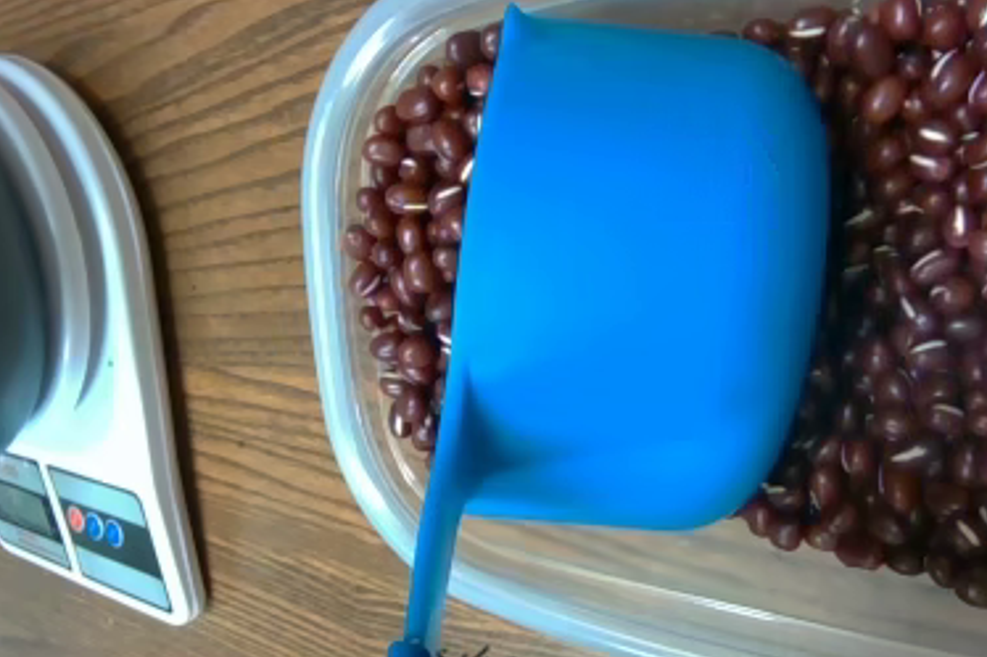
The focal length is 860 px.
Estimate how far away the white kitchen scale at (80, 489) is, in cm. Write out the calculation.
True size ≈ 21.9 cm
Edges: (10, 55), (98, 592)
Size in pixels = √((98 − 10)² + (592 − 55)²) = 544 px
Distance = focal length × true size ÷ size in pixels = 860 × 21.9 ÷ 544 = 34.6 cm
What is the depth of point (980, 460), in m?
0.129
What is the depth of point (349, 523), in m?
0.288
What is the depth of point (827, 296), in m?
0.145
